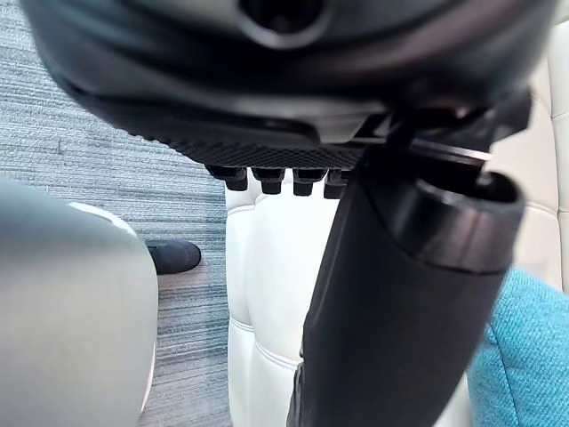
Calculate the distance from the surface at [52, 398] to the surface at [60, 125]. That's roughly 59 cm.
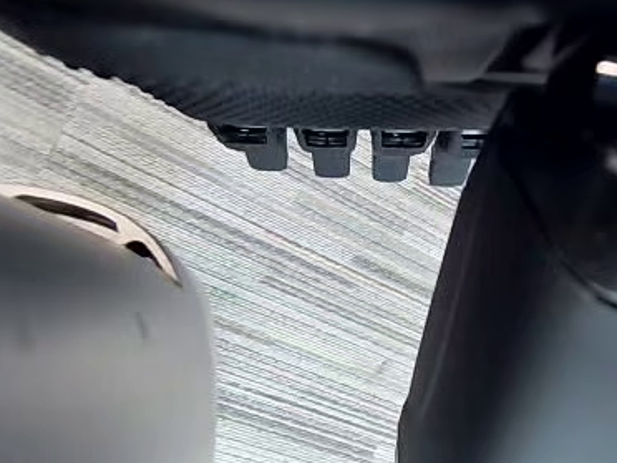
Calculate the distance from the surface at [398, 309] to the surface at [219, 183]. That's roughly 27 cm.
